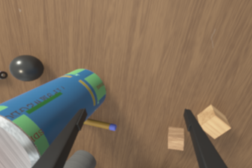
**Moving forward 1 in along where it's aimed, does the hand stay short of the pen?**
Yes

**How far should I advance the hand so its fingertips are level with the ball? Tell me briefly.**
About 2.9 in along the axis.

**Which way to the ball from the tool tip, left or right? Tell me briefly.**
Left, judging by the image.

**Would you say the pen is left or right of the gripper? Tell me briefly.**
I'm going with left.

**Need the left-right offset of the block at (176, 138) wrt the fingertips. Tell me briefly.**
Close to 2.1 in to the right.

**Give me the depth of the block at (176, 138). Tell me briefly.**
I'd estimate 7.7 in.

